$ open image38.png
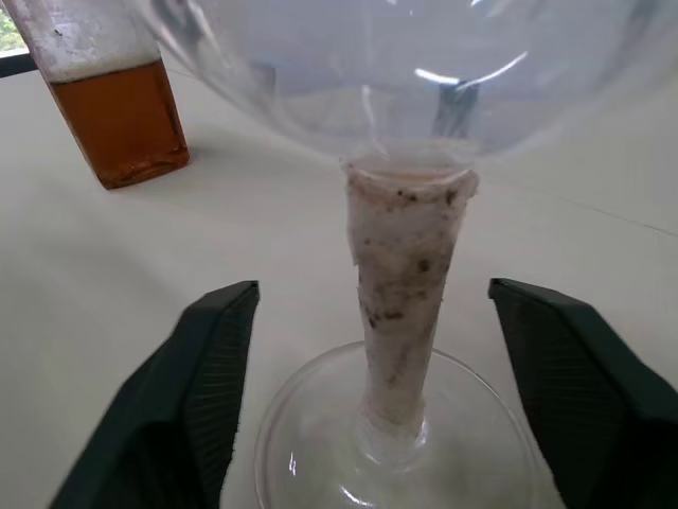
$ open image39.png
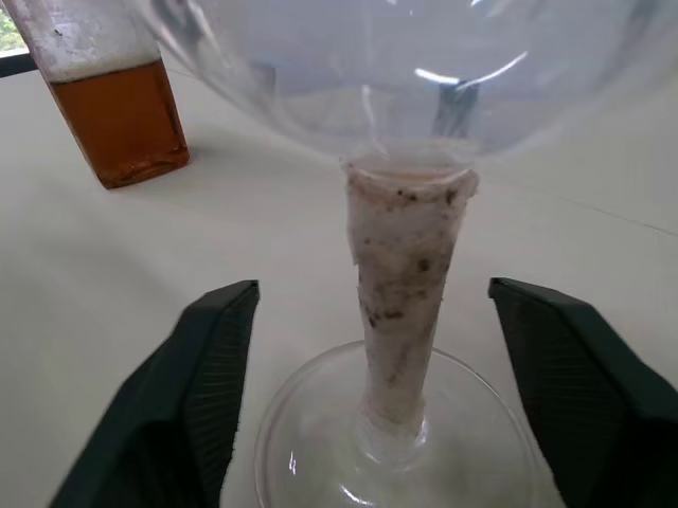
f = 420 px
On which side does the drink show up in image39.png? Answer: Left
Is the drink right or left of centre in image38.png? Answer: Left
